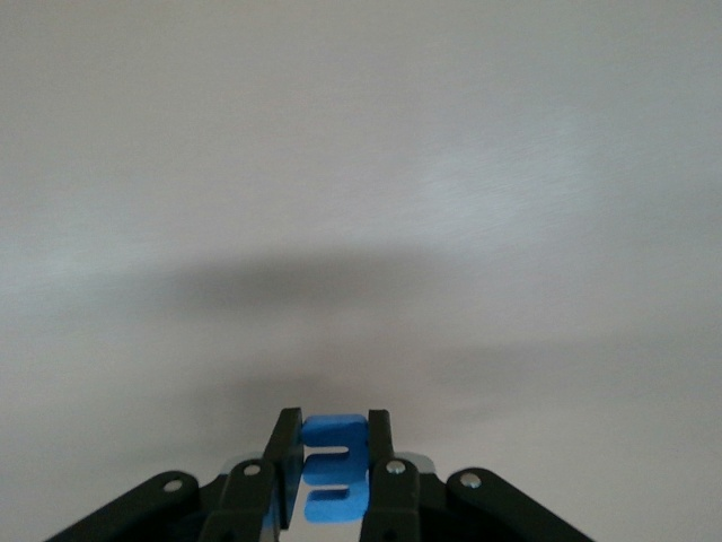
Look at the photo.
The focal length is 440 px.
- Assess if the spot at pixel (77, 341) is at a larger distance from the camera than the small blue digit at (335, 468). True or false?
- true
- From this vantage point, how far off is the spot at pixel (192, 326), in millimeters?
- Somewhere near 237 mm.
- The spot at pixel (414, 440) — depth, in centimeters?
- 23.4 cm or so.
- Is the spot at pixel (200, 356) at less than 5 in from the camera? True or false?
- false
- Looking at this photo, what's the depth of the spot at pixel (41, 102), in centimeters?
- Approximately 23.3 cm.
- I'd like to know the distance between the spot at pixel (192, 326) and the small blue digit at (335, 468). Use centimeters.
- approx 13.1 cm
